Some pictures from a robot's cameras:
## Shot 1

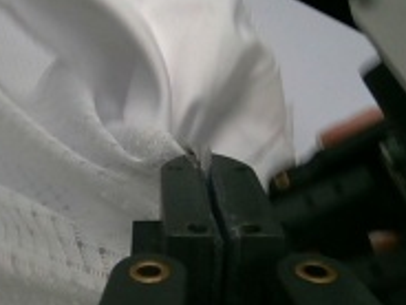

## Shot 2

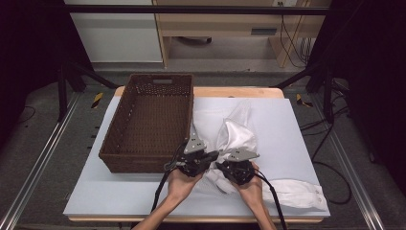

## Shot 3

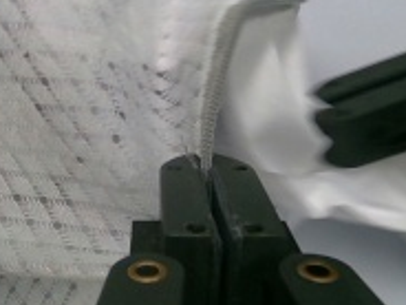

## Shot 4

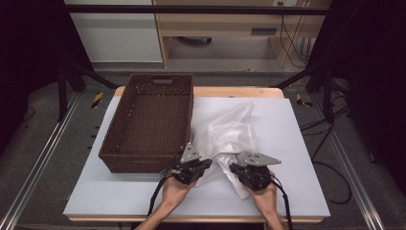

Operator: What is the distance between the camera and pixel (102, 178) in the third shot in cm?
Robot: 11.8 cm
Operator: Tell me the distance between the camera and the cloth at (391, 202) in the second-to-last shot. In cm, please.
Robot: 18.5 cm
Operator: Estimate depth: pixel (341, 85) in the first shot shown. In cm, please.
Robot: 37.1 cm
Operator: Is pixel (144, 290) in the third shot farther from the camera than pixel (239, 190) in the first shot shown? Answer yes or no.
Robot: No
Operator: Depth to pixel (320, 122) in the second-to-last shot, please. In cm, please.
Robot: 15.5 cm
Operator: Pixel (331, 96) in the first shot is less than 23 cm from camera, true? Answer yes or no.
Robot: No
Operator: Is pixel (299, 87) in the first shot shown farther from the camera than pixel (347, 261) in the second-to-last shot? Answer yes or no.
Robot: Yes
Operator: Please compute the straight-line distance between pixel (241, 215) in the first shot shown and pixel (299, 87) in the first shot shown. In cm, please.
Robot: 28.9 cm
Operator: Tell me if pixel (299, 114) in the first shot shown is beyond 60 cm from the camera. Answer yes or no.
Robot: No
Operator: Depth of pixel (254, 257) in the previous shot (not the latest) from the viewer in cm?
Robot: 7.6 cm
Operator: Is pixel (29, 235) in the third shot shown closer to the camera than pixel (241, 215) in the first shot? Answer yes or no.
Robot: No
